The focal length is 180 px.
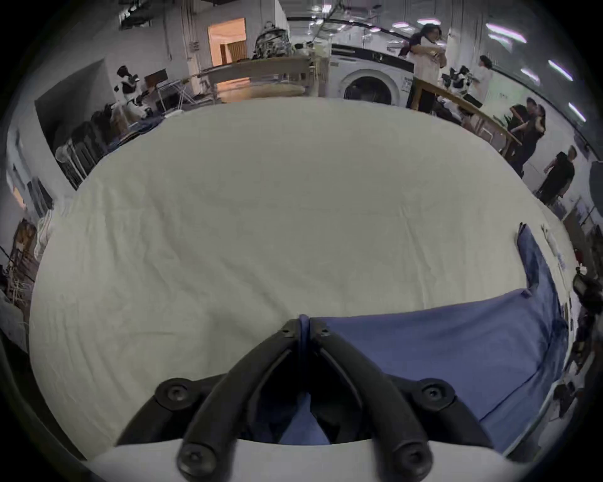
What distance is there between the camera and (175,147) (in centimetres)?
33.0

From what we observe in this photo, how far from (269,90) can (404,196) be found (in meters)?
1.573

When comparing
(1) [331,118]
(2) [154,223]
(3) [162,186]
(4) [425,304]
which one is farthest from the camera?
(1) [331,118]

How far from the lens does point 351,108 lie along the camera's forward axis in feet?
1.585

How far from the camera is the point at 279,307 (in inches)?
6.22

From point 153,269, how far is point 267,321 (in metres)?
0.155

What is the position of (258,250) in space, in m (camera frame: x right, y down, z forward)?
(-0.046, 0.009, 0.189)

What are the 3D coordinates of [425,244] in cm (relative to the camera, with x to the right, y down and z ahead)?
(16.2, 0.4, 19.8)

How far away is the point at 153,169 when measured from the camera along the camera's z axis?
278mm

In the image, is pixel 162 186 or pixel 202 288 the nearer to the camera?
pixel 202 288

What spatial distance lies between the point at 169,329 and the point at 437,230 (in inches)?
14.02

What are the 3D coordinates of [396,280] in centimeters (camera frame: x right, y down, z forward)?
(10.3, 4.2, 17.4)

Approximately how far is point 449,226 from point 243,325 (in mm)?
308

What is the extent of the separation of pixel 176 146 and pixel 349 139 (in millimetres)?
412

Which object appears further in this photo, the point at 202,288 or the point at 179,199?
the point at 179,199

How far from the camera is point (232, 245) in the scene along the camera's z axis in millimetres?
191

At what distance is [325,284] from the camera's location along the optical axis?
6.75 inches

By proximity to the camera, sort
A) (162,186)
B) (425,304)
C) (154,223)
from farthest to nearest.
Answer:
(162,186) > (154,223) > (425,304)

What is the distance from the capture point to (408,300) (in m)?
0.162

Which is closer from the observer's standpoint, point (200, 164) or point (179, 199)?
point (179, 199)

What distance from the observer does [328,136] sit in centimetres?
33.6

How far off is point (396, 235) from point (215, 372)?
0.819ft

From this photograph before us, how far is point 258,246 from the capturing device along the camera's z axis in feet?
0.627
